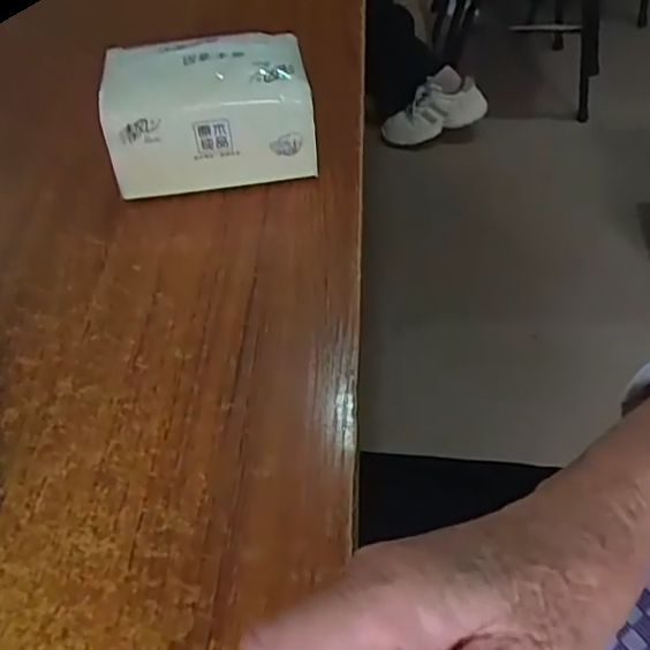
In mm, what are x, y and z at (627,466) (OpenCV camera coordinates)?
(106, 49, 232)

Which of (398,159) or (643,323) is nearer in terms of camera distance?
(643,323)

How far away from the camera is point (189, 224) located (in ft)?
1.43

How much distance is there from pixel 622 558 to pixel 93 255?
33.7 cm

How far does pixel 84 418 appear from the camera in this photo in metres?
0.33

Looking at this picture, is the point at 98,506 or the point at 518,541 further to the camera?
the point at 98,506

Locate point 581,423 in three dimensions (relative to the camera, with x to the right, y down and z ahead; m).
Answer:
(0.491, 0.189, 1.266)

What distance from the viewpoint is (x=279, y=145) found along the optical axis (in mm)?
432

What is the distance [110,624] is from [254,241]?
0.773ft

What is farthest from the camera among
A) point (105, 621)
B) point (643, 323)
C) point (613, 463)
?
point (643, 323)

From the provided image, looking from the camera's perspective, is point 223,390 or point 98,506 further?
point 223,390

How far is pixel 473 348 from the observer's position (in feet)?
3.95

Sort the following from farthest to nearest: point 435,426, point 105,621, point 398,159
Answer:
point 398,159 → point 435,426 → point 105,621

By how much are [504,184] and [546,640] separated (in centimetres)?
151.2

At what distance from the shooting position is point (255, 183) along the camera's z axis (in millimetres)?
456

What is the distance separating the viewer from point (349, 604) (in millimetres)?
187

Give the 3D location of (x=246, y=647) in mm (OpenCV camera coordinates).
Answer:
(-22, 90, 185)

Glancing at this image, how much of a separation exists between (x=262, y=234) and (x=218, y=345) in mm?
95

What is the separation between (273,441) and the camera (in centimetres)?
32.4

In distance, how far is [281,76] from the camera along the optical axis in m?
0.41

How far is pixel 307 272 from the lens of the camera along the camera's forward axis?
15.99 inches

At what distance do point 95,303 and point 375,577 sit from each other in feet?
0.85

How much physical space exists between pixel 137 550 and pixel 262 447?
0.07 metres
